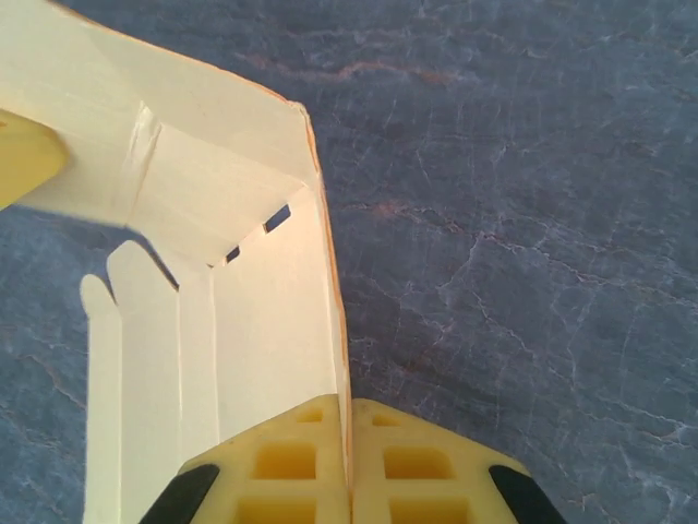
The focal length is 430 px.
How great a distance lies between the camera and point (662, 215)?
237mm

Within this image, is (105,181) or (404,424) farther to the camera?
(105,181)

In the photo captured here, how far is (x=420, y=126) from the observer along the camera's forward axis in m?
0.286

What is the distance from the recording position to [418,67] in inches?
11.69

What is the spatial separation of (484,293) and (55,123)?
0.216 metres

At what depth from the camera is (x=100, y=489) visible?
0.273m

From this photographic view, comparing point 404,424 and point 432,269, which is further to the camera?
point 432,269

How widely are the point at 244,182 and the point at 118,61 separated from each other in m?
0.041

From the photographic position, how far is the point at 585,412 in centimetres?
22.4

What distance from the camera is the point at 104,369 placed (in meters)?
0.290

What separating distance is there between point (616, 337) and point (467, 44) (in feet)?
0.691

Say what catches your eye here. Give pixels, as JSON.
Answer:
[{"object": "box", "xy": [262, 329]}]

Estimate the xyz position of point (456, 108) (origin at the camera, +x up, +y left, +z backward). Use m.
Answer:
(0.100, -0.069, -0.283)

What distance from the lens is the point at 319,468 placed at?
0.204ft

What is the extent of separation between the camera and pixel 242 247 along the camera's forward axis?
14.2 centimetres

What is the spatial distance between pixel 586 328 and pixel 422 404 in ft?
0.329

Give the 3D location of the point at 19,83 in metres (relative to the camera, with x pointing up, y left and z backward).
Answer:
(0.046, 0.087, -0.110)

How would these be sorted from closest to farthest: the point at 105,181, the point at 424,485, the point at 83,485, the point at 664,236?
the point at 424,485
the point at 105,181
the point at 664,236
the point at 83,485
